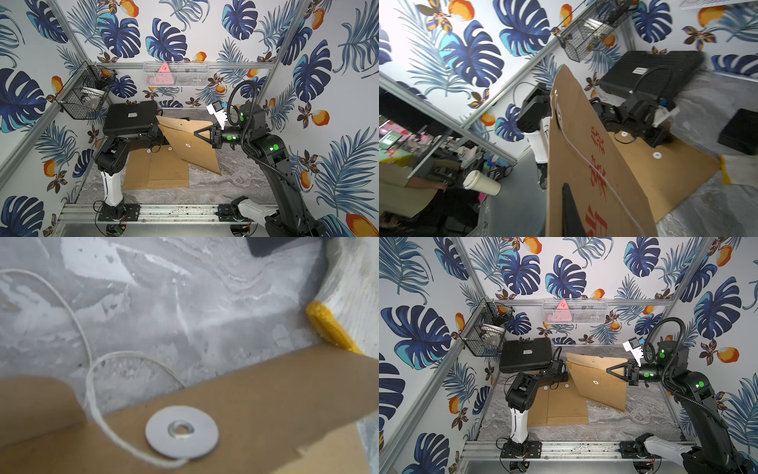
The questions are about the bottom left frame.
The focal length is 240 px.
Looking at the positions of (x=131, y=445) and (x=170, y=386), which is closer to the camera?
(x=131, y=445)

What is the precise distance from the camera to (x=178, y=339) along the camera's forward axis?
11.5 centimetres

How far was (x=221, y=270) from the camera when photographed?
128 millimetres

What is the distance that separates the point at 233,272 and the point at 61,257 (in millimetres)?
88

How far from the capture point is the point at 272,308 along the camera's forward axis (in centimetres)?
14.4

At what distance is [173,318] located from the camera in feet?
0.371

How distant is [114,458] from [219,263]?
100mm

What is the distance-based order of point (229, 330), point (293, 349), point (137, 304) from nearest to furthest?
point (137, 304), point (229, 330), point (293, 349)

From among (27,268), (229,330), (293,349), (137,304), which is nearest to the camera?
(27,268)

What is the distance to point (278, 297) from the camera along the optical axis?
0.146 metres

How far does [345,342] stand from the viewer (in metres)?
0.159

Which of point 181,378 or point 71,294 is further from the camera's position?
point 181,378

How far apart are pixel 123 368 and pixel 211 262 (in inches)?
2.74

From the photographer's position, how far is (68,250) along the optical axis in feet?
0.290

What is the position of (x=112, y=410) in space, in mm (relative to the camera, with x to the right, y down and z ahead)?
(-32, 21, 98)

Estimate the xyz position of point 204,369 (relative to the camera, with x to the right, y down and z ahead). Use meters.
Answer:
(0.006, 0.005, 0.121)

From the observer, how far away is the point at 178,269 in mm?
115

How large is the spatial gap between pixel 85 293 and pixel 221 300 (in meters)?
0.070

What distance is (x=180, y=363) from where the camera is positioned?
4.51 inches

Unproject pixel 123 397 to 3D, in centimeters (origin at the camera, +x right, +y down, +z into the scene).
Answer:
(-2.8, 1.7, 10.0)

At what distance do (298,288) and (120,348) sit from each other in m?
0.115

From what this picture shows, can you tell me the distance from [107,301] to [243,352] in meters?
0.075
